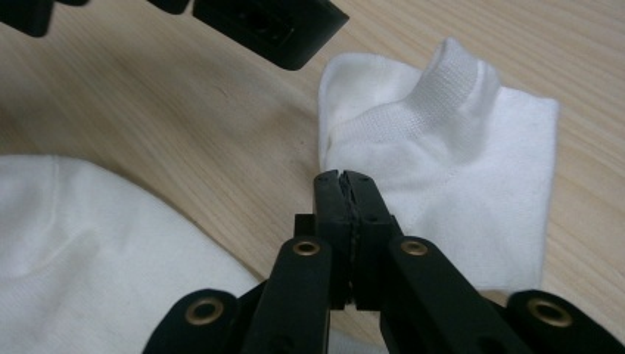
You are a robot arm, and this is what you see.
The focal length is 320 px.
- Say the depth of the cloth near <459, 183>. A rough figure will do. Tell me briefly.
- Maybe 10 cm.
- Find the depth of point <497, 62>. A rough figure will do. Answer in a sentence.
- It's about 16 cm away.
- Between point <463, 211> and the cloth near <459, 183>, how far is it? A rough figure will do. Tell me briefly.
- approx 1 cm
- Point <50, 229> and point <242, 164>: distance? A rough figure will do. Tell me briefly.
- approx 7 cm
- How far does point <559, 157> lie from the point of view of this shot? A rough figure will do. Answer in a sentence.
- The depth is 14 cm.
